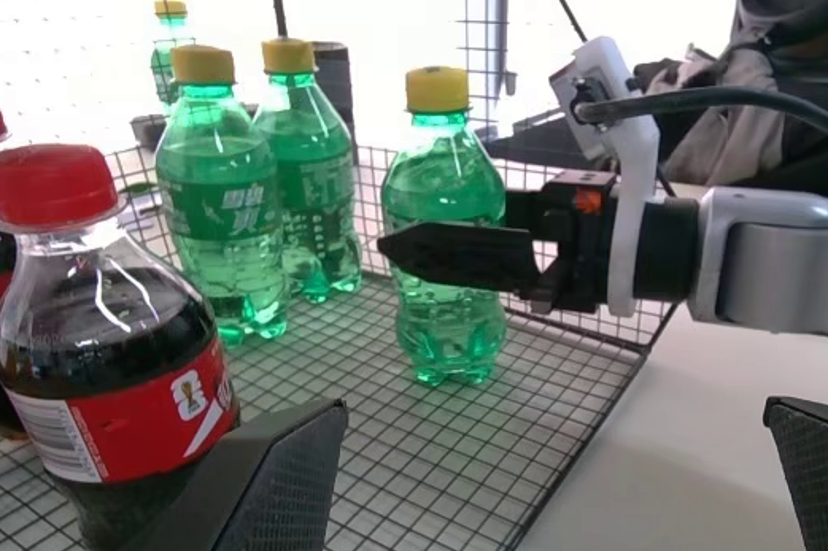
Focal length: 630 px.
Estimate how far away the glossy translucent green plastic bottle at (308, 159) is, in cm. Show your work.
Actual size ≈ 15.7 cm
Edges: (284, 38), (335, 293)
Size in the image = √((335 − 284)² + (293 − 38)²) = 260 px
Depth = focal length × actual size / size in the image = 630 × 15.7 / 260 = 38.0 cm
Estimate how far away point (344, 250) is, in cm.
41.5
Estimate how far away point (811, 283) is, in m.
0.243
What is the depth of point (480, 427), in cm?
31.8
